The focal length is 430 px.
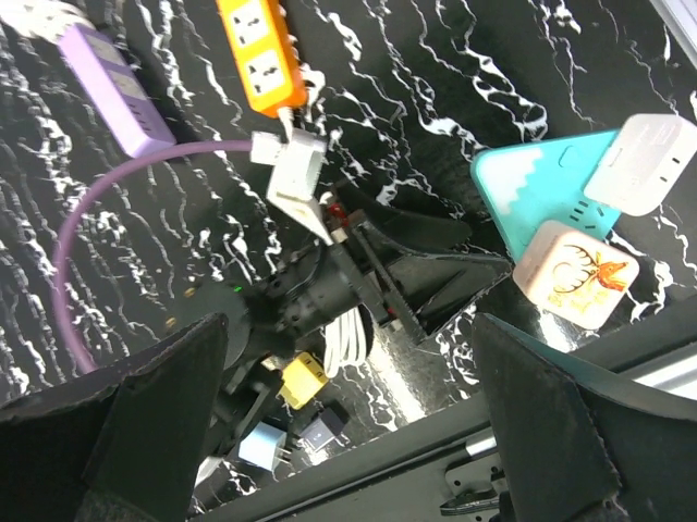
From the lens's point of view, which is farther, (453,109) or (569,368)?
(453,109)

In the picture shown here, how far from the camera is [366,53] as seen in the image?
1.313 feet

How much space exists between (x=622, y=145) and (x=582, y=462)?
0.292 m

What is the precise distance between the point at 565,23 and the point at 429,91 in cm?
11.9

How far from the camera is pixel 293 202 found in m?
0.279

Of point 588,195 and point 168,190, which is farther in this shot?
point 168,190

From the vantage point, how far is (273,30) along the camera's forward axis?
1.294ft

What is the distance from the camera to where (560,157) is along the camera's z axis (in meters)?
0.322

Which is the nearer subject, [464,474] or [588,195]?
[588,195]

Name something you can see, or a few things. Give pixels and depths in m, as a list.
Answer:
- white adapter (295,175): 0.276 m
- strip (534,179): 0.328 m

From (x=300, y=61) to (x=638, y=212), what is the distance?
327 mm

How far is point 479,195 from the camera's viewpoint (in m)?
0.384

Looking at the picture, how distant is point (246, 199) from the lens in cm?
46.3

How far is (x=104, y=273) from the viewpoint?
0.546 meters

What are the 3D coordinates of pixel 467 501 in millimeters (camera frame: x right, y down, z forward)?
(113, 233, 417)

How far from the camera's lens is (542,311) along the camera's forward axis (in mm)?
380

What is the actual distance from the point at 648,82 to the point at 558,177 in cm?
10.8

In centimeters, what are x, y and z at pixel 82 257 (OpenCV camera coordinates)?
(-35.6, -1.1, 55.5)
